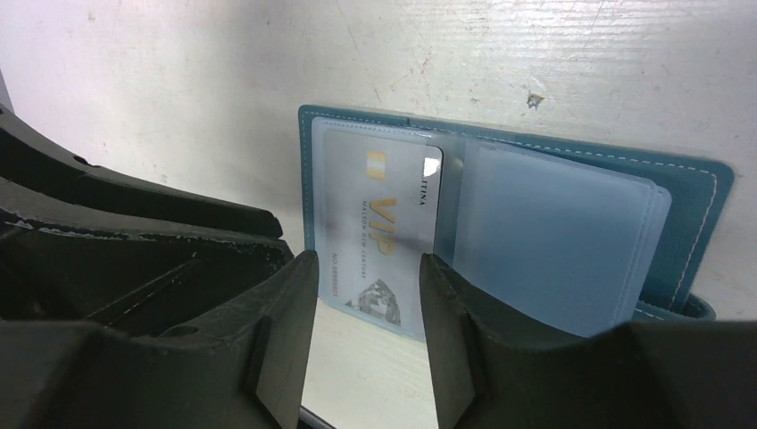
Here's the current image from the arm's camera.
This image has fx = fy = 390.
Query: Tap the credit card at (377, 172) on its right side, camera view. Does the credit card at (377, 172) end up farther or closer, relative to the wallet?
Result: Farther
Query: Moving rightward in the image from the credit card at (377, 172), is the gripper heading away from or toward the wallet?
Result: Toward
